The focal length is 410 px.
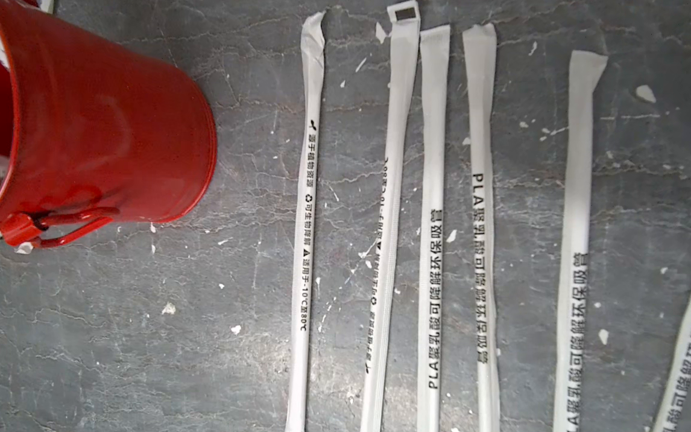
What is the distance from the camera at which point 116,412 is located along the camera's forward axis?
28.7 cm

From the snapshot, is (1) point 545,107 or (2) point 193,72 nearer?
(1) point 545,107

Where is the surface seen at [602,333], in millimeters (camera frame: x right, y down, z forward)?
(125, 54, 190)

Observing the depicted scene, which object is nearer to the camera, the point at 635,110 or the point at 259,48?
the point at 635,110

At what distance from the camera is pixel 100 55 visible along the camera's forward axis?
19.0 centimetres

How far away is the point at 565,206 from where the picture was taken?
194 mm

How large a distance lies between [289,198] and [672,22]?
19.6 cm

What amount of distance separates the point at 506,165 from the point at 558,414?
0.121 meters

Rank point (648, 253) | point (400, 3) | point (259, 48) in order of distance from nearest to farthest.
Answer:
point (648, 253) < point (400, 3) < point (259, 48)

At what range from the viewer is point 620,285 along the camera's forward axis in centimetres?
18.8

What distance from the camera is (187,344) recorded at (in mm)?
265

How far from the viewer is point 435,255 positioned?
0.684 feet

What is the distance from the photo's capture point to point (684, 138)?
0.591 feet

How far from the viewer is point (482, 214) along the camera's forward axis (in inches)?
7.89

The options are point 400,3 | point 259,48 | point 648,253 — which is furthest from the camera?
point 259,48

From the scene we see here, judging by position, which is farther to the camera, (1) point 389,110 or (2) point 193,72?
(2) point 193,72

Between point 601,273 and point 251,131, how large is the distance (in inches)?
7.85

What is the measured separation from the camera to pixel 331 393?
0.234m

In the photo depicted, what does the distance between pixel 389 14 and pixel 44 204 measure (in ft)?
0.586

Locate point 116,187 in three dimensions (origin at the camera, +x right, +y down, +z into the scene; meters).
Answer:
(-0.107, -0.011, 0.194)

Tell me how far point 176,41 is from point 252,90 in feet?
0.193

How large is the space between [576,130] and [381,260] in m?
0.110

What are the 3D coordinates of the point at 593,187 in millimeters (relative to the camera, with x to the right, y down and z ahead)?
(117, -12, 191)
